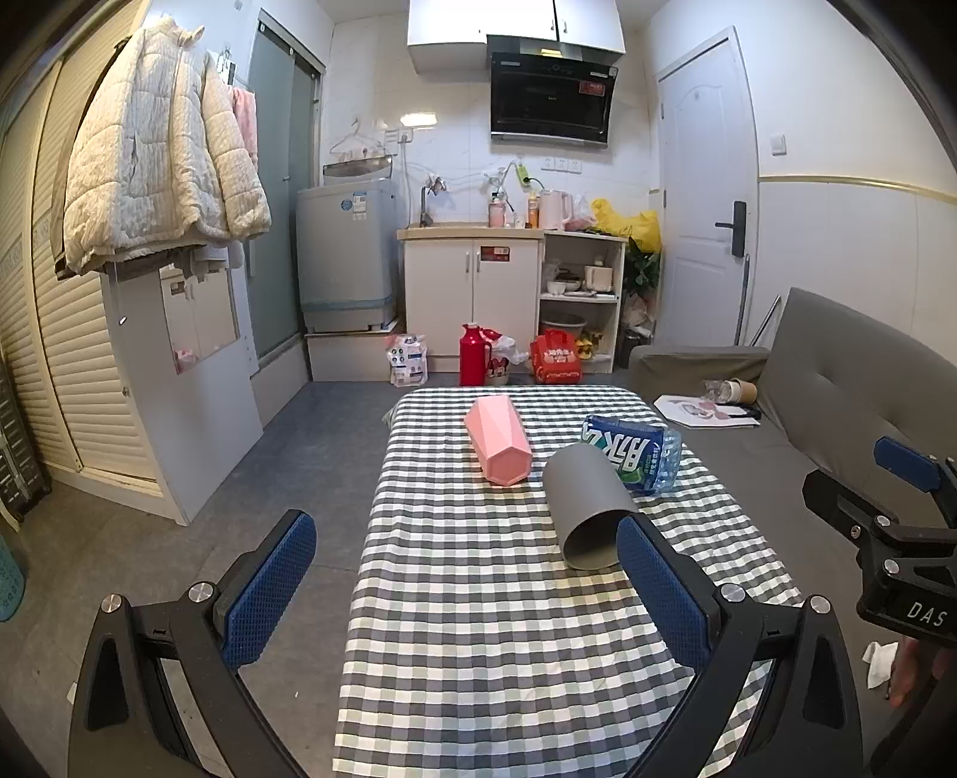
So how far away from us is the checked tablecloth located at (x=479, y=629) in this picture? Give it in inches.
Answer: About 9.0 in
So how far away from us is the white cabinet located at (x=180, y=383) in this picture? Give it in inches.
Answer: About 35.5 in
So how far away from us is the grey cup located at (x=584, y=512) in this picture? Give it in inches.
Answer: About 10.0 in
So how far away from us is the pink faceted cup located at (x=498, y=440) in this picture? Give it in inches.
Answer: About 14.5 in
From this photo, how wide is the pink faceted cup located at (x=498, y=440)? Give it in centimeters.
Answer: About 5.5 cm
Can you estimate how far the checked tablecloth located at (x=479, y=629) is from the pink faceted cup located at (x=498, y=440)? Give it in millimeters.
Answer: About 188 mm
